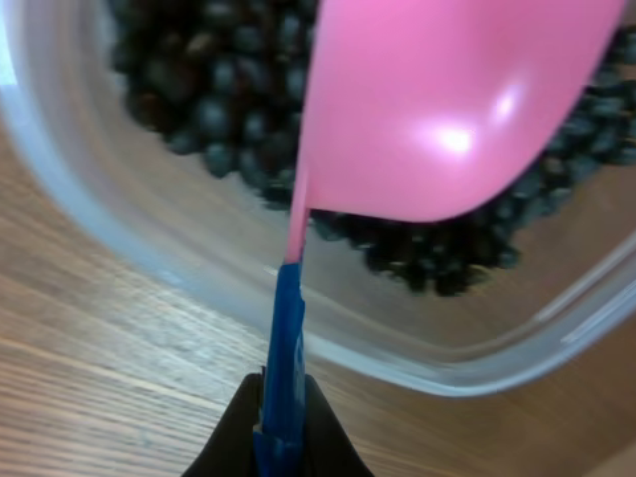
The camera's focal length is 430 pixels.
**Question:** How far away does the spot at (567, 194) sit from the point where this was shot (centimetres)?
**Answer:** Looks like 13.7 cm.

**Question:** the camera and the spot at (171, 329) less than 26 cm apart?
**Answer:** yes

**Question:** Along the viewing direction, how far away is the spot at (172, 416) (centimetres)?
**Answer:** The spot at (172, 416) sits about 20.6 cm away.

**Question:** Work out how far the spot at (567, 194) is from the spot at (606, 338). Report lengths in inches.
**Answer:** Around 8.4 in.

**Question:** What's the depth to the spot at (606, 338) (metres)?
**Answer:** It's roughly 0.299 m from the lens.

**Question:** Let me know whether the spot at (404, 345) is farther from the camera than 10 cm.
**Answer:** yes

